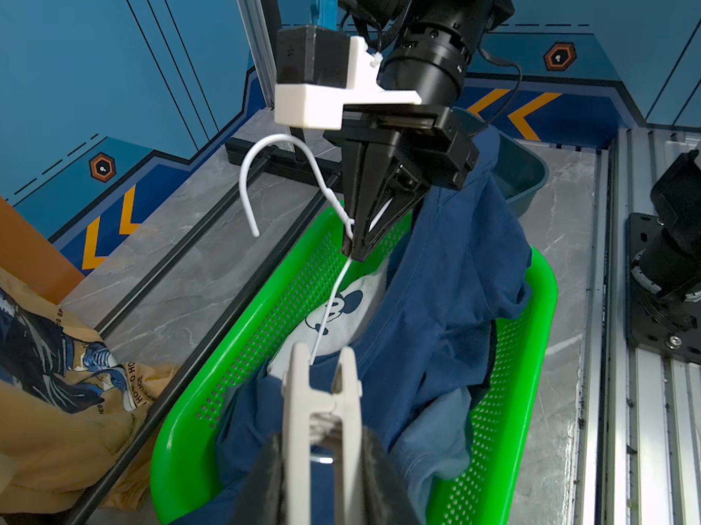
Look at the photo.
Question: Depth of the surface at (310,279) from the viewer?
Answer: 419 millimeters

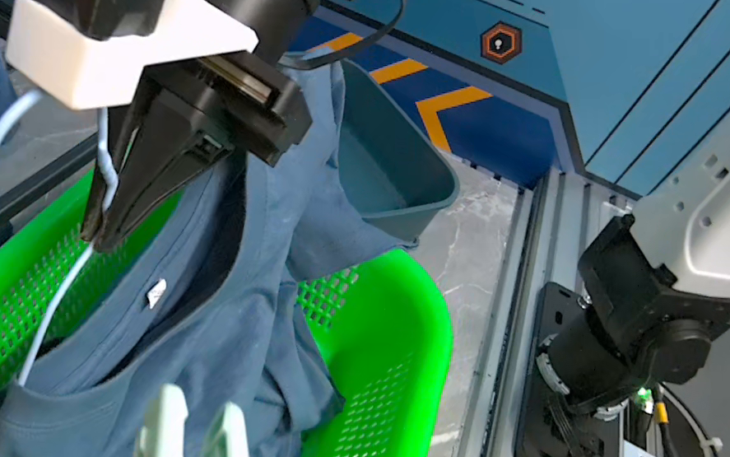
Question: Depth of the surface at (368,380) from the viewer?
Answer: 417 millimeters

